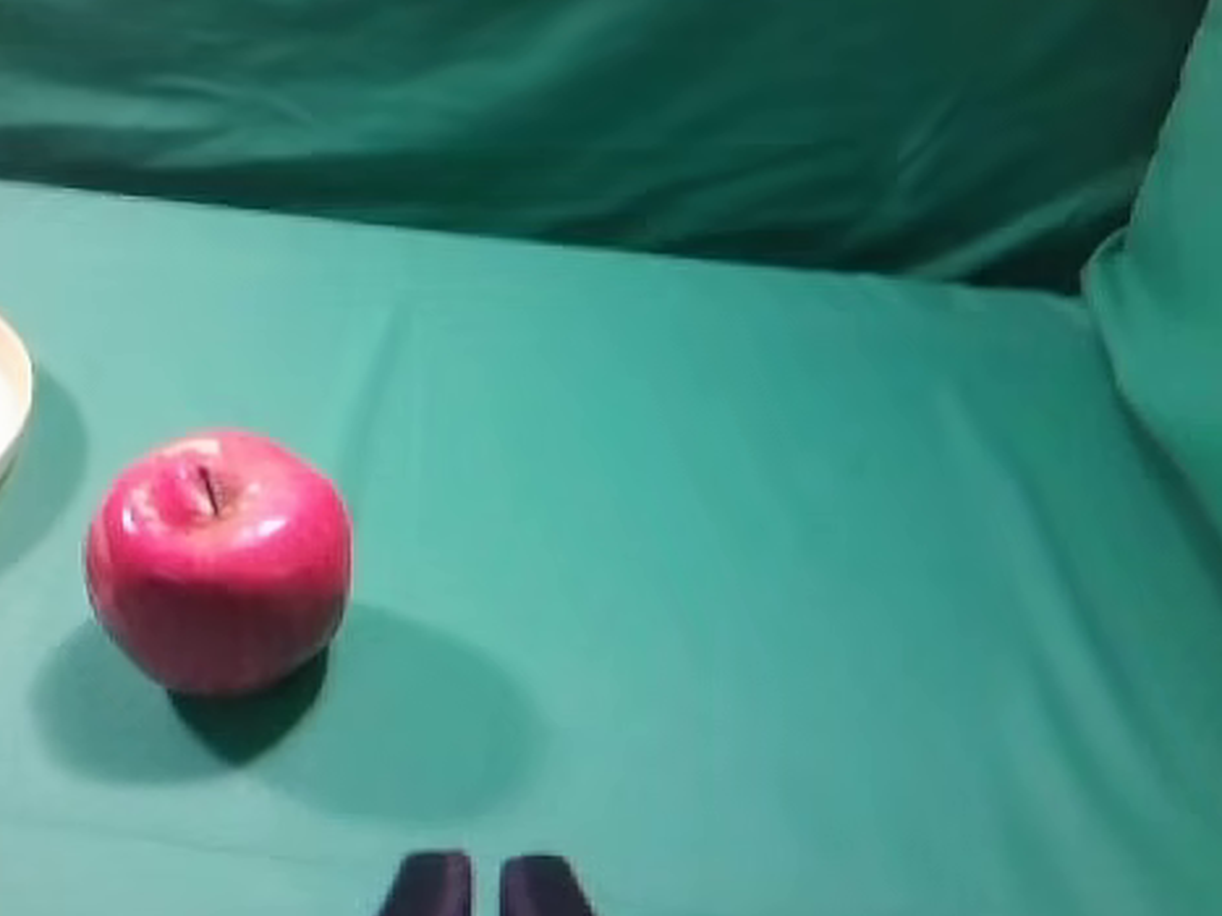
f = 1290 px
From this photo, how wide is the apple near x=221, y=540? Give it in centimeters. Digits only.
7.6

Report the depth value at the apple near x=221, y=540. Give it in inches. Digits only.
14.3

